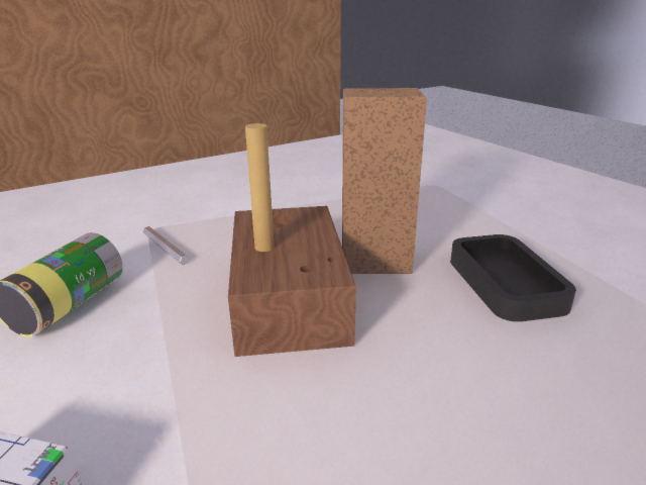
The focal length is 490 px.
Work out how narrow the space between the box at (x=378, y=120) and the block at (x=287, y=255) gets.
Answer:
0.6 centimeters
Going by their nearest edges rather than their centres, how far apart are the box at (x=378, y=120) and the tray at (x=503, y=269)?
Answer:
2.7 centimeters
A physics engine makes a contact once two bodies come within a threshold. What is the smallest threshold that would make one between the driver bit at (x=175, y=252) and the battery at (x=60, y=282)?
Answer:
3.6 centimeters
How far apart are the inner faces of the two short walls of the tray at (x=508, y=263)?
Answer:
6.7 centimeters
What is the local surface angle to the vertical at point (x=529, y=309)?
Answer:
0 degrees
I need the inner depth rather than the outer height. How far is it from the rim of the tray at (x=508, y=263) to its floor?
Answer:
0.8 centimeters
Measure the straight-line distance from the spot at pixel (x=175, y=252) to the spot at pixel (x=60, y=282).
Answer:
8.1 centimeters
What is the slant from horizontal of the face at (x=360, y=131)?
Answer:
90 degrees
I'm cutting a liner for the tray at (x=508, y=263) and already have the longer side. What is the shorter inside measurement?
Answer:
3.5 centimeters
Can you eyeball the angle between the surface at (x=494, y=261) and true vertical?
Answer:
90 degrees
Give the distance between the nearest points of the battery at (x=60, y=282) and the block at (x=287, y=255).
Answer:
6.8 centimeters
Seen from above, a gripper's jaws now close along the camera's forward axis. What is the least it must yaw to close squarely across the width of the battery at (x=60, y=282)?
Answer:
69 degrees
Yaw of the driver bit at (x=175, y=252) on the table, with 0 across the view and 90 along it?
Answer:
50 degrees
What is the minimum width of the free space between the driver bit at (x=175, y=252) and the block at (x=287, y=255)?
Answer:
3.2 centimeters
